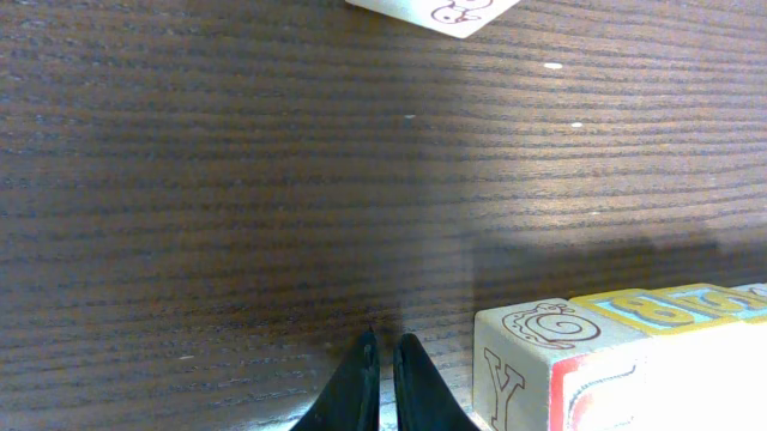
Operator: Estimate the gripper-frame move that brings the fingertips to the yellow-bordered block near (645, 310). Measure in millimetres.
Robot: Right by 69 millimetres, then up by 5 millimetres, then forward by 10 millimetres.
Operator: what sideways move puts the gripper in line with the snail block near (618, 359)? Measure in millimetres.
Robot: Right by 51 millimetres.
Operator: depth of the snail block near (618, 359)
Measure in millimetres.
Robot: 83 millimetres.
